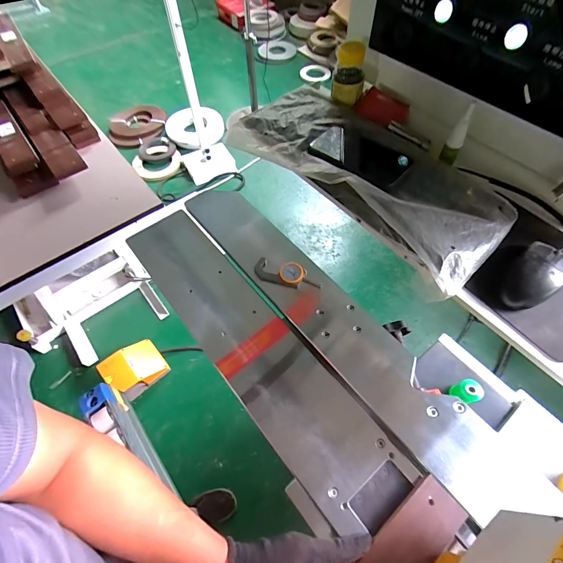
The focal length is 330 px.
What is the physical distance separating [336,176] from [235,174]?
64.67 inches

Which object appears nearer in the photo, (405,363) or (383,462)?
(383,462)

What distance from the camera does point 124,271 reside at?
155.3 cm

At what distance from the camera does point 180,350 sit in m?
1.448

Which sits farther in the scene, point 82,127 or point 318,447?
point 82,127

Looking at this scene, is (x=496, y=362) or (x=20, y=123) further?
(x=496, y=362)

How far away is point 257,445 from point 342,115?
3.829ft

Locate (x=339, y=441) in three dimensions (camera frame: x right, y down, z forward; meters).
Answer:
(0.084, 0.231, 0.471)

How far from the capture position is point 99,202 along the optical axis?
2.969 ft

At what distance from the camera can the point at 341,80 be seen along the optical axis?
58.8 cm

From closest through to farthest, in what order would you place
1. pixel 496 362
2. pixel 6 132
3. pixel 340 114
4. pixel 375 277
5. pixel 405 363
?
pixel 405 363, pixel 340 114, pixel 6 132, pixel 496 362, pixel 375 277

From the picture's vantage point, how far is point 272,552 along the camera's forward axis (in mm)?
369

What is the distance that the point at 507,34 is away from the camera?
0.427 meters

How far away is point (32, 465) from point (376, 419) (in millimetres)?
418

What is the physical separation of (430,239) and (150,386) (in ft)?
4.300

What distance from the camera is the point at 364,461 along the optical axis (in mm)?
458

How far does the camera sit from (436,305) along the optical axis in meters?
1.607

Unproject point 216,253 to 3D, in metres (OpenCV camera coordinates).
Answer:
(-0.125, -0.053, 0.626)

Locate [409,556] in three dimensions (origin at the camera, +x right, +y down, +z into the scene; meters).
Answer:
(0.152, 0.326, 0.386)

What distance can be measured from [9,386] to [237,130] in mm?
490

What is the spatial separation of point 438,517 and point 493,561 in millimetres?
104

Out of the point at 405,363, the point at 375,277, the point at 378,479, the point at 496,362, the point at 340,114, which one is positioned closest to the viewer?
the point at 378,479

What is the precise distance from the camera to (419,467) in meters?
0.457
